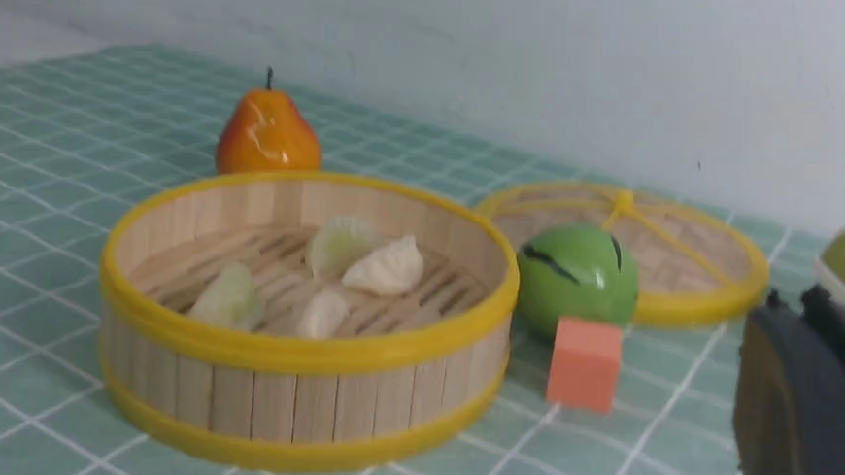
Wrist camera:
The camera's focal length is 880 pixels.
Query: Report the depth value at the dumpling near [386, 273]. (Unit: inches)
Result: Depth: 20in.
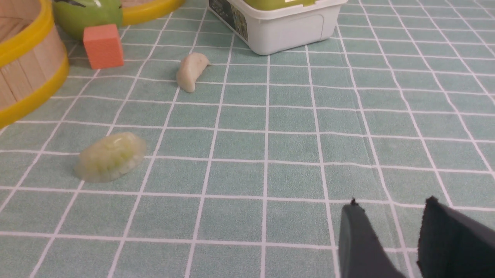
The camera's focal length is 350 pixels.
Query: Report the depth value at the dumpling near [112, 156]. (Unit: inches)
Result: Depth: 11in.
